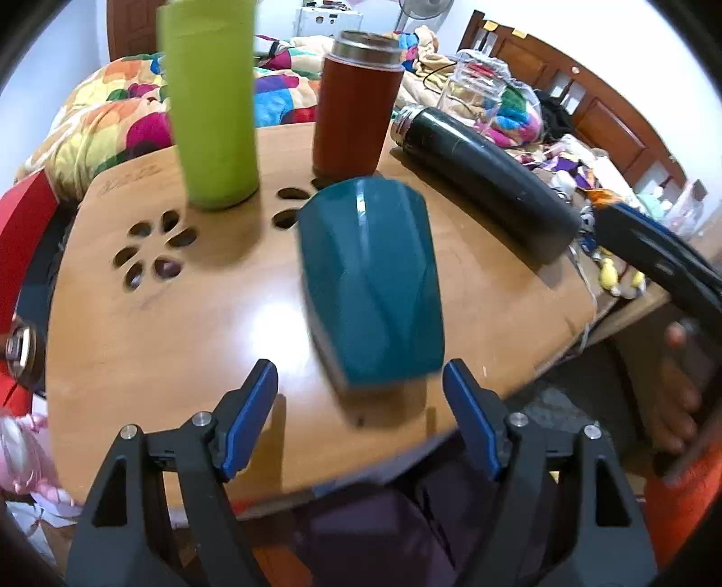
**Check: point (263, 315) nearer than 22 cm to camera?
a: Yes
b: No**
a

**depth of point (337, 338)
a: 5.5 cm
b: 10.8 cm**
b

**Find the depth of point (239, 132).
a: 14.8 cm
b: 7.4 cm
c: 29.9 cm**
a

